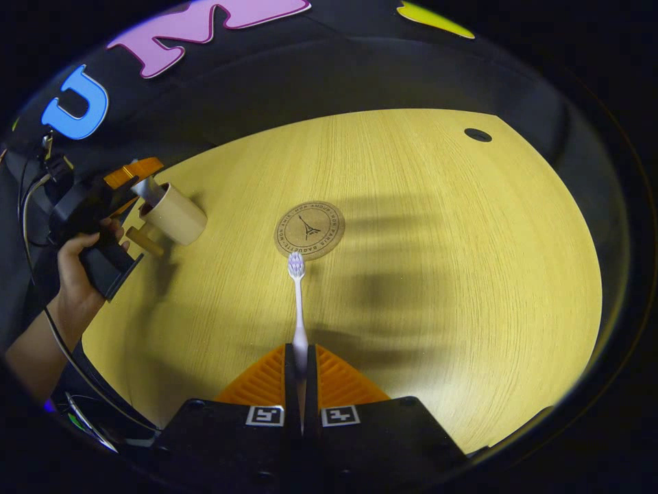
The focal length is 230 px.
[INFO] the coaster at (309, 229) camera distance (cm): 27.4
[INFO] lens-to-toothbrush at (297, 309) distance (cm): 15.9
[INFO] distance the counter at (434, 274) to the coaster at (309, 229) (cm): 16.0
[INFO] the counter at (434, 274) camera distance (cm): 20.6
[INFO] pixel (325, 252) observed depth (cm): 25.3
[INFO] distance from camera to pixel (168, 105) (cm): 29.9
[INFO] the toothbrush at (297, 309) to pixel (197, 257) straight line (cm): 23.8
